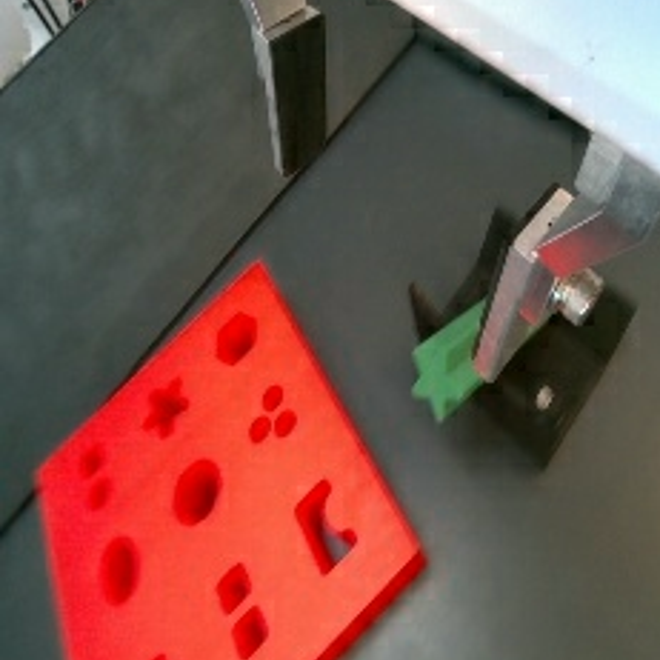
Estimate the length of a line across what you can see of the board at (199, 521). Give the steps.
Actual size ≈ 23.9 cm
Edge pixels: (57, 602), (356, 433)
Apparent size = √((356 − 57)² + (602 − 433)²) = 343 px
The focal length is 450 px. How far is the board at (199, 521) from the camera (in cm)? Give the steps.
Depth = focal length × actual size ÷ apparent size = 450 × 23.9 ÷ 343 = 31.4 cm
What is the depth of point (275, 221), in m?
0.47
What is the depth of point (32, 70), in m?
0.40
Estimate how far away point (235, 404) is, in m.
0.35
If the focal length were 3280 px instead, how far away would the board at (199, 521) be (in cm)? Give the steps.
Depth = focal length × actual size ÷ apparent size = 3280 × 23.9 ÷ 343 = 228.5 cm
